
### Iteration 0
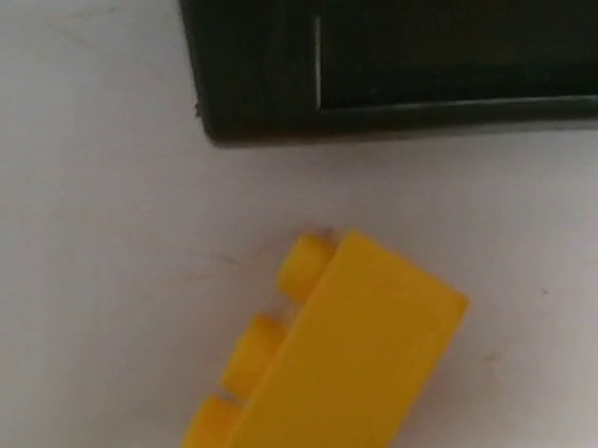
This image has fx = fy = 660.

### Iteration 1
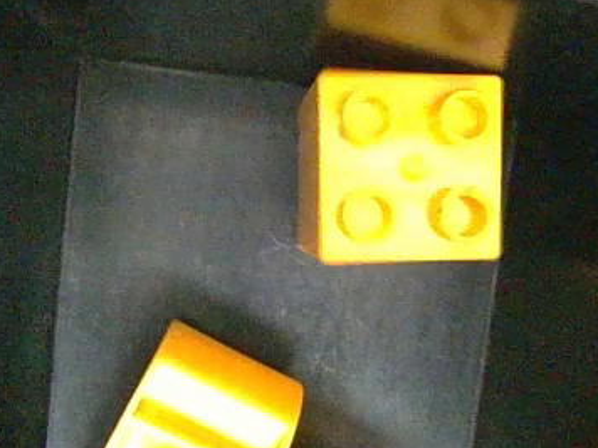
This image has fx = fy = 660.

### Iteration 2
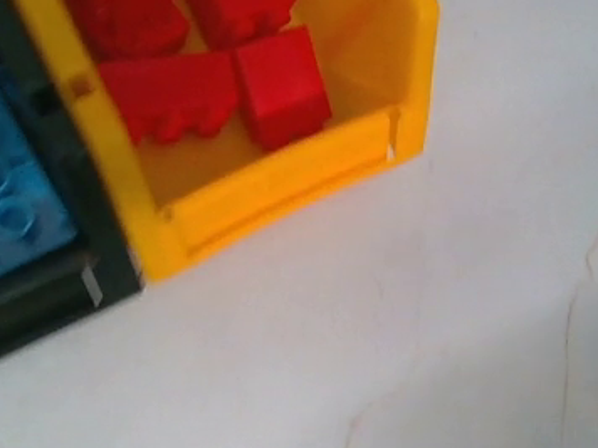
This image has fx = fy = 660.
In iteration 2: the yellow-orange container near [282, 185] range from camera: 9.4 in.
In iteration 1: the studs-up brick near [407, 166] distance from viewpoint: 4.3 in.
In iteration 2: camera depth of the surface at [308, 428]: 10.4 in.
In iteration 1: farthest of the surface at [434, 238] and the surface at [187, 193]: The surface at [187, 193].
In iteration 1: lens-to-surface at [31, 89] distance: 4.6 in.
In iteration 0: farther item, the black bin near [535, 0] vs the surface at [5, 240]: The surface at [5, 240].
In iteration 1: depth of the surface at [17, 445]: 5.3 in.
